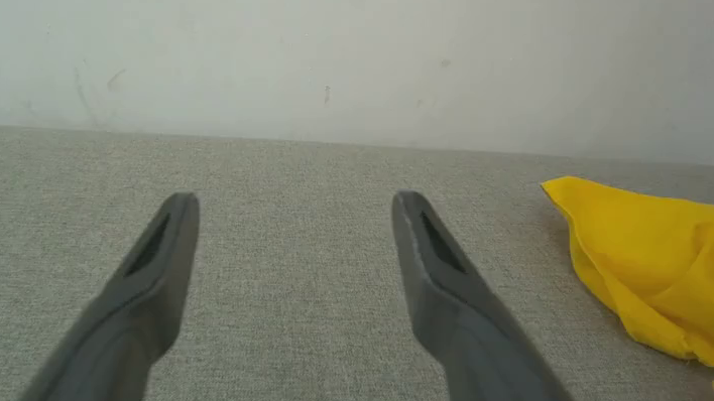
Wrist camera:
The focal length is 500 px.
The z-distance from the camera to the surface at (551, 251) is 331 mm.
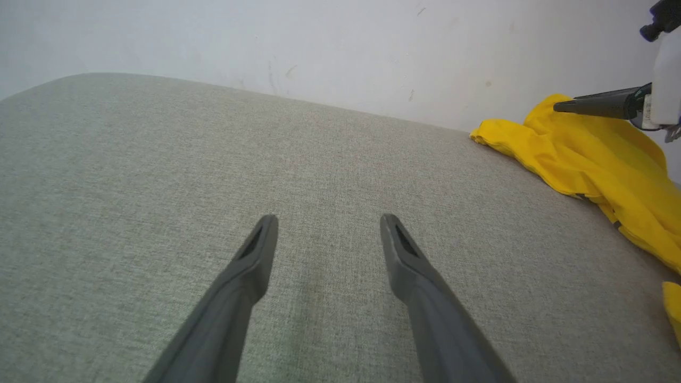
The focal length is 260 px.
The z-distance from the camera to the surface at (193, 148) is 226 mm.
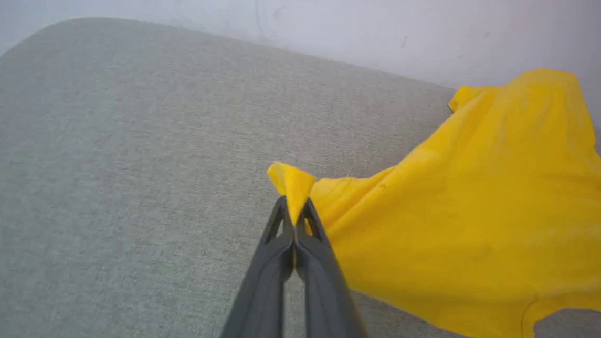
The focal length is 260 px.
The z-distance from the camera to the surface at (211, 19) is 476 mm.
